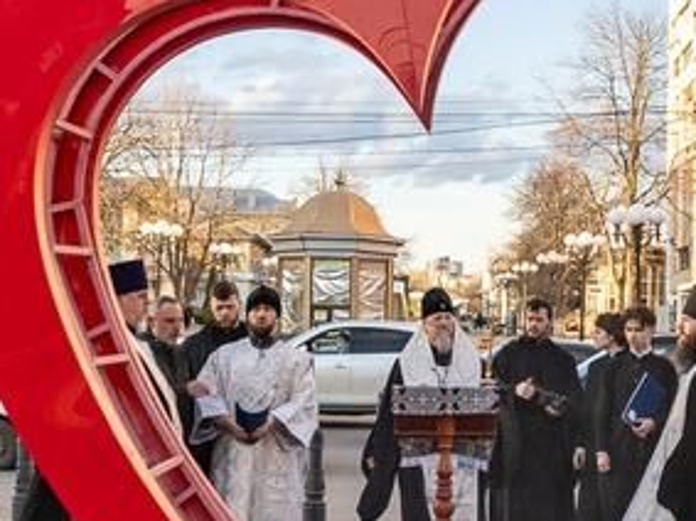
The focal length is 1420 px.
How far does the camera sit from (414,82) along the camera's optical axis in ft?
14.7

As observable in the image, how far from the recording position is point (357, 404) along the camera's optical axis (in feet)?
66.4

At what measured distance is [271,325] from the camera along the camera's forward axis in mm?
7798

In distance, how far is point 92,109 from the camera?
501 centimetres

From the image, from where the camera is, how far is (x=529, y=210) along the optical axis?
2216 inches

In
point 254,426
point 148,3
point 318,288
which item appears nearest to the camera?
point 148,3

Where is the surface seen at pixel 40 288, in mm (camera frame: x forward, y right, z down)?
(4882, -1026, 94)

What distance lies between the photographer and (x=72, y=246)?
5066 mm

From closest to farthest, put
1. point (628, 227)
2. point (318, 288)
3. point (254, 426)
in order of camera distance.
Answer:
1. point (254, 426)
2. point (318, 288)
3. point (628, 227)

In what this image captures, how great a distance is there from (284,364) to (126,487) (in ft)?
9.85

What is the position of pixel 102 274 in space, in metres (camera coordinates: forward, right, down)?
(5.15, -0.87, 0.05)

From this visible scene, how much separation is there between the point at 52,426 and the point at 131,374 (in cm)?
37

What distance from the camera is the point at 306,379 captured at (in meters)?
7.82

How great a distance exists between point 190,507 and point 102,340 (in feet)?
2.26

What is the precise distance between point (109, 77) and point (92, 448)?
128cm

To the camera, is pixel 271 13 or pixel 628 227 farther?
pixel 628 227

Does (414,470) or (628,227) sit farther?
(628,227)

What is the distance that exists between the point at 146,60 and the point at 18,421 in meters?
1.33

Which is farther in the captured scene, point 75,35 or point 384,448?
point 384,448

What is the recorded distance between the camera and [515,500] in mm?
9172

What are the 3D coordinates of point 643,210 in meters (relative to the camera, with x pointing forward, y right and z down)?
(28.36, 5.98, -1.02)

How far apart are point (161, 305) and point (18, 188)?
4.13 m

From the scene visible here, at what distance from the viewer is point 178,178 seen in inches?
1776
